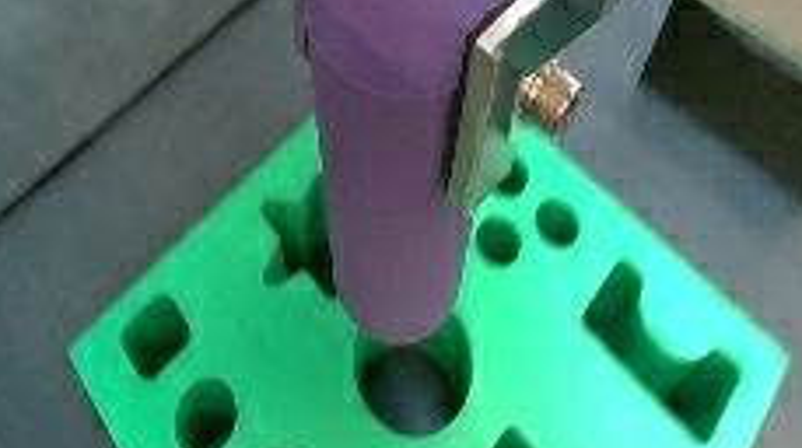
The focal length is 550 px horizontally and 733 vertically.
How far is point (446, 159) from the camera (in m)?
0.131
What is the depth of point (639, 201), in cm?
33.6
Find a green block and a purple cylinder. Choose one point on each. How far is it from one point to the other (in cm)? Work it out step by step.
Green block: at (611, 404), depth ≈ 23.2 cm
Purple cylinder: at (393, 1), depth ≈ 12.5 cm
Difference across the image ≈ 13.9 cm
Depth difference = 23.2 − 12.5 = 10.7 cm
Total distance = √(difference across the image² + depth difference²) = √(13.9² + 10.7²) = 17.5 cm
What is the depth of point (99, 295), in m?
0.312
